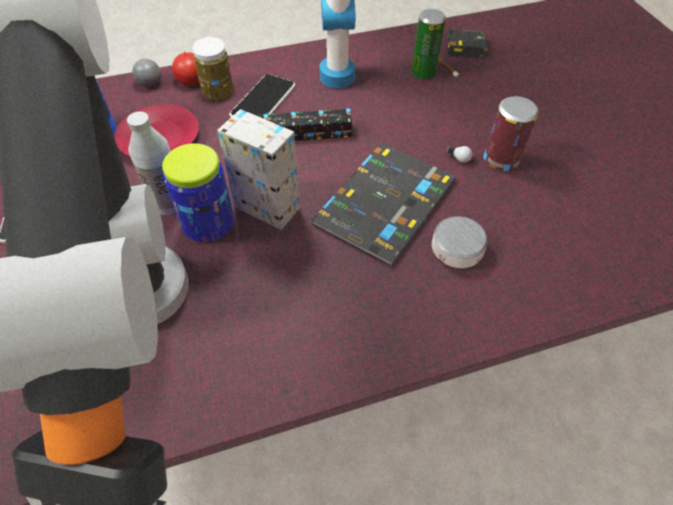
how far between the can seen at [459, 241] and the box seen at [315, 124]
Use metres.
0.361 m
Please tell me the depth of the phone seen at [265, 96] as seen from the camera. Use metres.
1.085 m
In the actual world, the jar seen at [198, 192] is how far from the surface at [332, 105]? Use metres.
0.423 m
How much farther from the camera is the jar seen at [198, 192] than the surface at [19, 303]? Use metres.
0.394 m
What distance separates the box seen at [315, 124] from the camera? Use metres.
0.990 m
How long would a straight line from the phone seen at [265, 96] to the surface at [19, 303] be? Use metres.
0.795 m
how far between the surface at [668, 213] and the surface at [657, 230]
Use metres.
0.050 m
Depth reading at the can seen at [459, 241]? Use metres.
0.832 m
